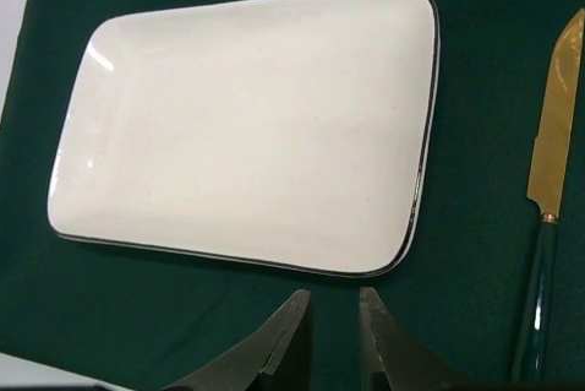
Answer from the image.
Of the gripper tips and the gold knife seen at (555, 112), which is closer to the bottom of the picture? The gripper tips.
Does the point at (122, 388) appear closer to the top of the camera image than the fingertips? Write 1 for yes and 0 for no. 0.
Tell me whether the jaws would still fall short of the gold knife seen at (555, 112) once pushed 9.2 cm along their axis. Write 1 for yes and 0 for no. 1
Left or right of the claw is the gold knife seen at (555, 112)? Right.
